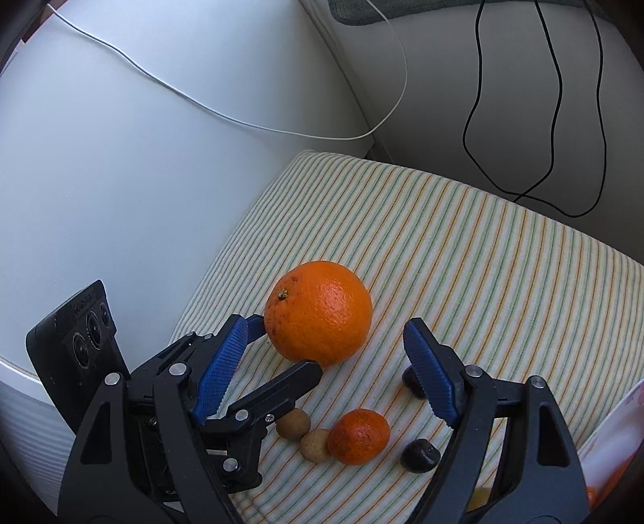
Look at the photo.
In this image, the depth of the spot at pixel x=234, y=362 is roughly 94 millimeters.
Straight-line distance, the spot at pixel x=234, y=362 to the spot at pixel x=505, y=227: 189 millimeters.
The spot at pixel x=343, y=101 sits 340 millimeters from the camera.
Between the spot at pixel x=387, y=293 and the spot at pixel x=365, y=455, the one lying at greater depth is the spot at pixel x=387, y=293.
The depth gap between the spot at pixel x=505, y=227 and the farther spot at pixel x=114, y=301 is 56 millimeters.
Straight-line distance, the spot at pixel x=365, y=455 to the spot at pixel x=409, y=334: 75 millimeters.
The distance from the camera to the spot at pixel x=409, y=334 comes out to 104 millimeters.
